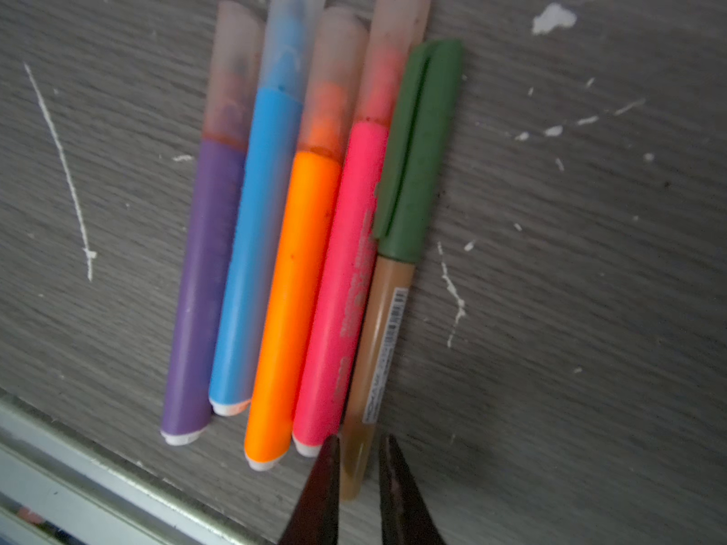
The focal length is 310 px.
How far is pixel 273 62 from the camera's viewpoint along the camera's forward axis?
3.37 inches

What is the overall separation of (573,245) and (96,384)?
18.1cm

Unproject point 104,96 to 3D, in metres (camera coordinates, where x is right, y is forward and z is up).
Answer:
(-0.092, 0.110, 0.058)

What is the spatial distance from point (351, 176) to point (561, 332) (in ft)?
0.251

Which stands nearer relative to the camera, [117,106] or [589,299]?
[589,299]

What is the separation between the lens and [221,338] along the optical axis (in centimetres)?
9.6

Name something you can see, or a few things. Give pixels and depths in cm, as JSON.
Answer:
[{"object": "thin tan pen", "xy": [376, 354], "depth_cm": 9.1}, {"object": "olive cap", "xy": [417, 156], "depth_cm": 8.1}, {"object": "metal rail", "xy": [39, 448], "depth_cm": 13.5}]

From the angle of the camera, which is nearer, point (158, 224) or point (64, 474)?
point (158, 224)

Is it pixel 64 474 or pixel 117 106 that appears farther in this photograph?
pixel 64 474

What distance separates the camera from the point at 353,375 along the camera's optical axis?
0.311ft

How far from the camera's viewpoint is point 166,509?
0.124 m

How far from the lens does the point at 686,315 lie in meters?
0.086

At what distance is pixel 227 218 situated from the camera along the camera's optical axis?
0.093 meters

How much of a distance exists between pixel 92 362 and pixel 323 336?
4.10 inches

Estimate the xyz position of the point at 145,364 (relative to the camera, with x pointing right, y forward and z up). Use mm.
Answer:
(-84, 119, -33)

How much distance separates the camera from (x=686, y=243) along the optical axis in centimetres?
8.4

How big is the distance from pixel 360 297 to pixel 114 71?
114 millimetres

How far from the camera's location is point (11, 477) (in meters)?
0.137
